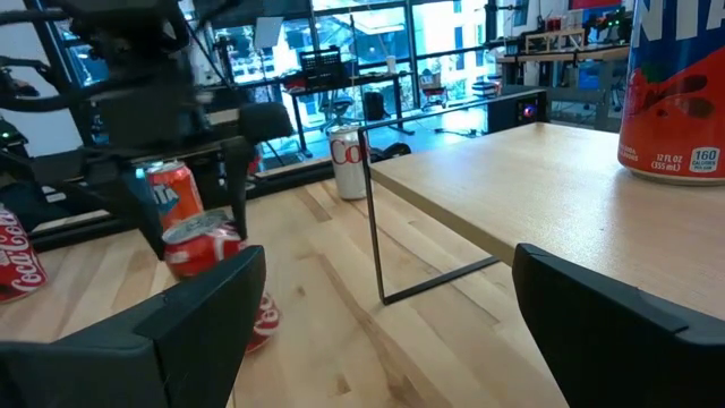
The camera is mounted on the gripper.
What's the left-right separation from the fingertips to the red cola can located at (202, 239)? left: 141 mm
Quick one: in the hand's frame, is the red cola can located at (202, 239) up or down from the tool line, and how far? down: 76 mm
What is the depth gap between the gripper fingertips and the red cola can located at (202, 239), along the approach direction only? 169 mm
